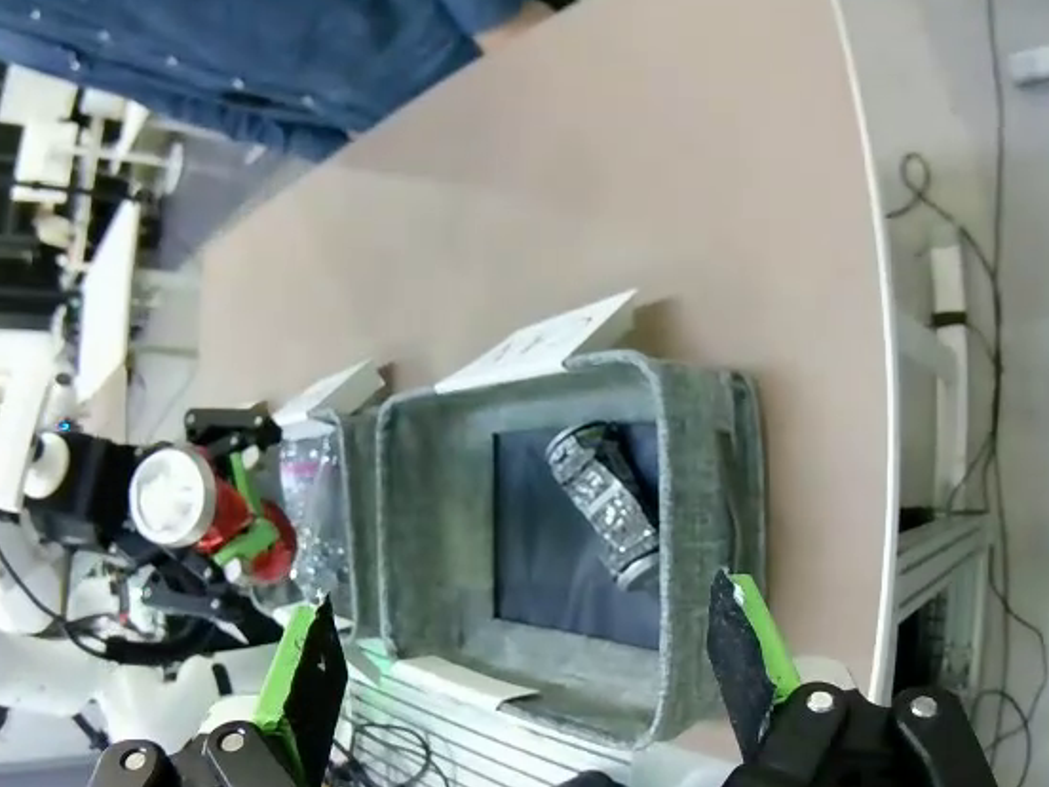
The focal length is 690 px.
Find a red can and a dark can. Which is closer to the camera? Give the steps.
Red can: pixel (194, 499), depth ≈ 34.3 cm
Dark can: pixel (609, 506), depth ≈ 45.0 cm
Depths: 34.3 < 45.0
Answer: red can
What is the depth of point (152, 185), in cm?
421.9
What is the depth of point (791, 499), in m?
0.395
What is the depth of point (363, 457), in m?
0.617
